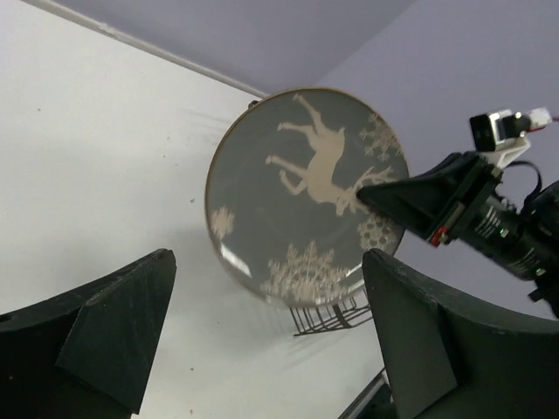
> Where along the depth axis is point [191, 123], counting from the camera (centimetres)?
61.5
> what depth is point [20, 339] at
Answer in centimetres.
6.1
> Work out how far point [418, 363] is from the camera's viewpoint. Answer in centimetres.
9.0
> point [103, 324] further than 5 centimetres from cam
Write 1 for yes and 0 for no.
1
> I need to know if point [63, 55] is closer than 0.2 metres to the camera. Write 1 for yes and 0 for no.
0
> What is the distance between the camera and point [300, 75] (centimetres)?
92.4
